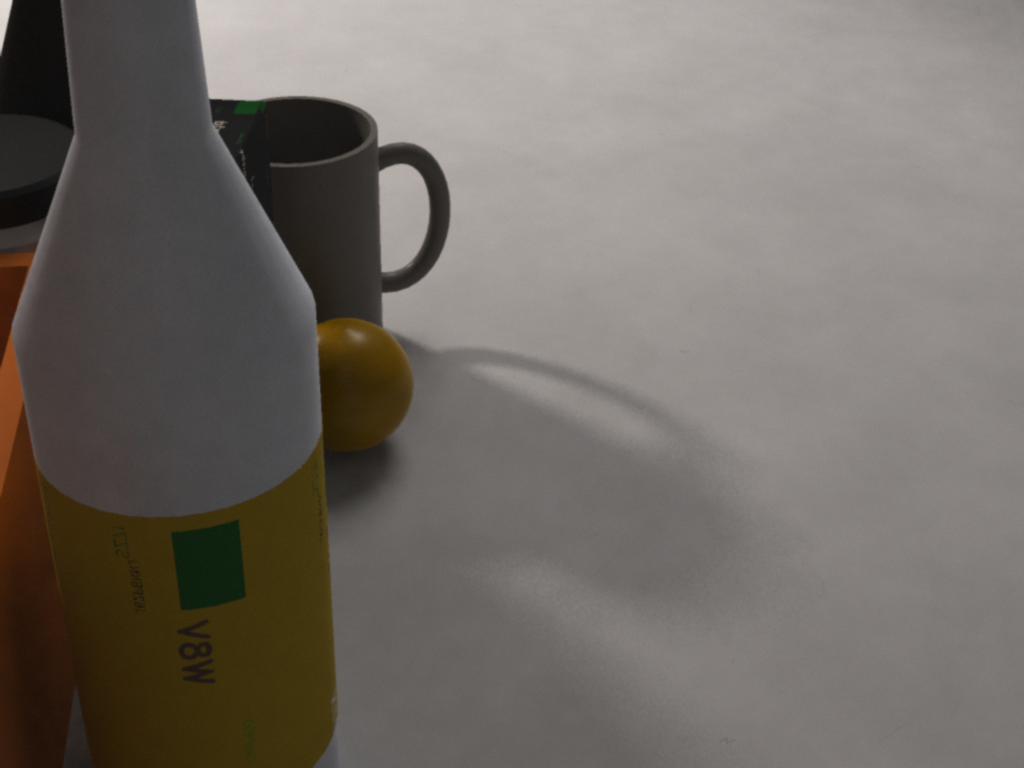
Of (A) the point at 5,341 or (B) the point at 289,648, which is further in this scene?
(A) the point at 5,341

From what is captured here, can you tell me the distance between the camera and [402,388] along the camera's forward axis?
2.068ft

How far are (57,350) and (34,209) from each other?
0.21 meters

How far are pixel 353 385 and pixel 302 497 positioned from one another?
0.713 ft

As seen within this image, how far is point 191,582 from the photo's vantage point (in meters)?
0.39

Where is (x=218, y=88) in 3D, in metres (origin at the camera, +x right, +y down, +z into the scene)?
(-0.188, -0.189, 0.971)

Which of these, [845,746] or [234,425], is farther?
[845,746]

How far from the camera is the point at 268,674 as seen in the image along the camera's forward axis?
0.42 m

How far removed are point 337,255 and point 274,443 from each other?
11.31 inches

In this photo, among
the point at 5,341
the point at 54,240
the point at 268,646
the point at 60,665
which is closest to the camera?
the point at 54,240

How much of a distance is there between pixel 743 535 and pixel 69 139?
30.6 centimetres

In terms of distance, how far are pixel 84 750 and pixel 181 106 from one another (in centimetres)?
25.7

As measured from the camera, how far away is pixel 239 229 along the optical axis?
363 mm

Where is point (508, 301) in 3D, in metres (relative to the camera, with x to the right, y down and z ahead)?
(-0.002, -0.041, 0.760)

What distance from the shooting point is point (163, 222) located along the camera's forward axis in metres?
0.35

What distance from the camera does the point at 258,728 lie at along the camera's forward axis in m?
0.43

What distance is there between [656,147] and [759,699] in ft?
1.49

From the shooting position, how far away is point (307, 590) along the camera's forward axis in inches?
16.47

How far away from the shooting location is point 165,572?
0.39m

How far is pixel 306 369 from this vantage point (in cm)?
38.6

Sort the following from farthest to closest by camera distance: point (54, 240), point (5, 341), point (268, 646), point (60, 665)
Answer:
point (5, 341)
point (60, 665)
point (268, 646)
point (54, 240)

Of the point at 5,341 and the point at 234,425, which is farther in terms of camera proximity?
the point at 5,341

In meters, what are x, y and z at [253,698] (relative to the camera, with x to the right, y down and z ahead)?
(-0.071, 0.087, 0.419)
